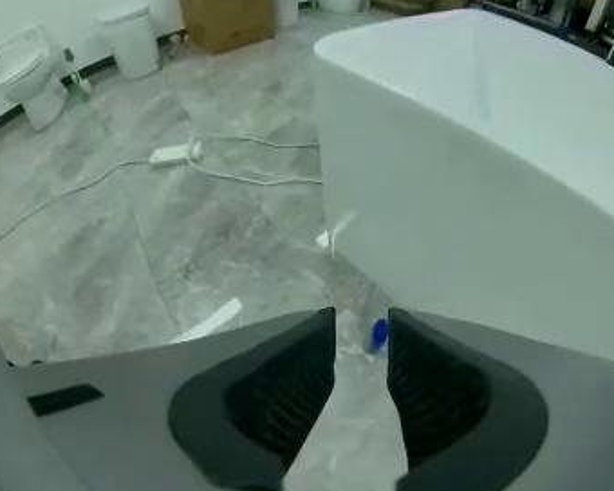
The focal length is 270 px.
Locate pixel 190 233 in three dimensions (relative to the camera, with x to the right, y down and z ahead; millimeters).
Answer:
(-388, -29, 914)

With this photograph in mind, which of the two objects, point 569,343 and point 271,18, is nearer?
point 569,343

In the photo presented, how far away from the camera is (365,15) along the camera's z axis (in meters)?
2.202

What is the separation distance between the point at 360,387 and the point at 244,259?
47.4cm

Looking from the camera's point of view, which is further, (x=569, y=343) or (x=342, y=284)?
(x=342, y=284)

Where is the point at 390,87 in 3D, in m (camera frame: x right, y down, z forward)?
(0.105, -0.204, 0.303)

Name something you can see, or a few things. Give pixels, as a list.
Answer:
- bottle (378,340)

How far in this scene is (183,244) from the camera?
89.5 cm

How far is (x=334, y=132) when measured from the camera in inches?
18.60

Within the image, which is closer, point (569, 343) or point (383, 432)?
point (569, 343)

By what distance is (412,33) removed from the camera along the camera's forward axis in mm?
465

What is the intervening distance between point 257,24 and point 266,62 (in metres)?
0.491

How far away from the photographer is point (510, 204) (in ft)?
0.875

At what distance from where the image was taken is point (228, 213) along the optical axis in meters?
0.942

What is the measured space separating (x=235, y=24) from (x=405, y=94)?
2.091 meters

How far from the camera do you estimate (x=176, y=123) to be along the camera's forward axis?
1.282 meters

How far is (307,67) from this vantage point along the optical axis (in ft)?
4.931

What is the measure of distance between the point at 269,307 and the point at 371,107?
0.581m
